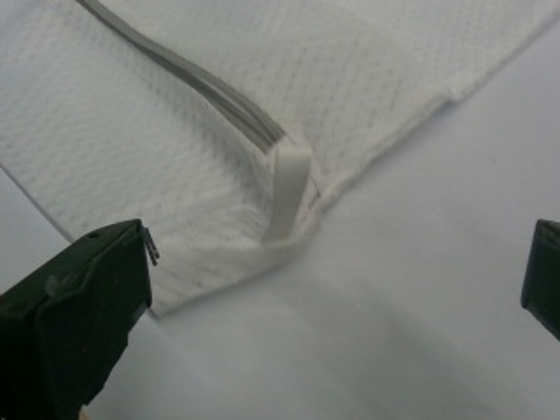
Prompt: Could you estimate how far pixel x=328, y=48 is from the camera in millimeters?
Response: About 206 mm.

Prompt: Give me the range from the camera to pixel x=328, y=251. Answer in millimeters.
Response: About 151 mm.

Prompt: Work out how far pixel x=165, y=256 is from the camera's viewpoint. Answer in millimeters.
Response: About 147 mm.

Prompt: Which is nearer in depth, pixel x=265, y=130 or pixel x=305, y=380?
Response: Pixel x=305, y=380.

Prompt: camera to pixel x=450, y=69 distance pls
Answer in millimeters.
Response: About 194 mm.

